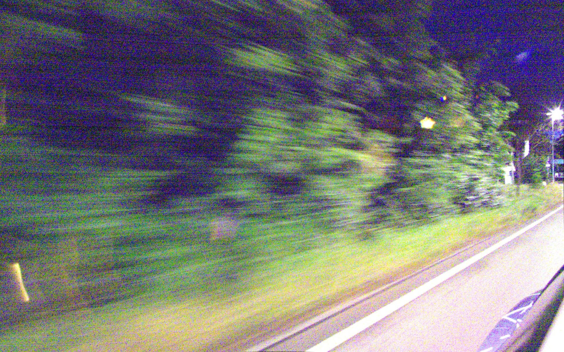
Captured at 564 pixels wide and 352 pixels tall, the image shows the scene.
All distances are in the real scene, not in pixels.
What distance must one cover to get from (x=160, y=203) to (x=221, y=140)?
1490 millimetres

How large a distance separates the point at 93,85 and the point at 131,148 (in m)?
1.54

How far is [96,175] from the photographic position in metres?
3.85

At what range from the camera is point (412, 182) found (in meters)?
7.76

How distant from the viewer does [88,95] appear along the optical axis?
16.9 ft

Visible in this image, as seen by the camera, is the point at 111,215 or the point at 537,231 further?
the point at 537,231

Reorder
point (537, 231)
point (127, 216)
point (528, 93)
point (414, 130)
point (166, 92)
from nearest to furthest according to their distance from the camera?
1. point (127, 216)
2. point (166, 92)
3. point (537, 231)
4. point (414, 130)
5. point (528, 93)

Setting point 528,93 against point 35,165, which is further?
point 528,93

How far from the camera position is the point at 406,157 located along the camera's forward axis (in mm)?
9445

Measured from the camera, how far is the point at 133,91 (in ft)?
17.2

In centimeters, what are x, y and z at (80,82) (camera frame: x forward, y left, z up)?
(497, 338, 148)

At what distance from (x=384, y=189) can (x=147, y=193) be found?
19.8 ft

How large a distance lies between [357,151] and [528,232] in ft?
17.6

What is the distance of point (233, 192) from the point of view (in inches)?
167

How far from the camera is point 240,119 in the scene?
5159mm

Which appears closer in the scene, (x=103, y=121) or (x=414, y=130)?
(x=103, y=121)

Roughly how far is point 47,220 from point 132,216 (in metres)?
1.28

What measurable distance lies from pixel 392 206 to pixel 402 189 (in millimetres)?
857

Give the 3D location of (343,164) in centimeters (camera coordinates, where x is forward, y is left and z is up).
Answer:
(604, -135, 16)

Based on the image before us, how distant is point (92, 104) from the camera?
4.55 meters

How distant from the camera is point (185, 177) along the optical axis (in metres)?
4.60

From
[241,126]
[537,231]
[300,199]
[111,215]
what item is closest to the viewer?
[111,215]

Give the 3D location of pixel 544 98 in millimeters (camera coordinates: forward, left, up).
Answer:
(39926, -36408, 9832)
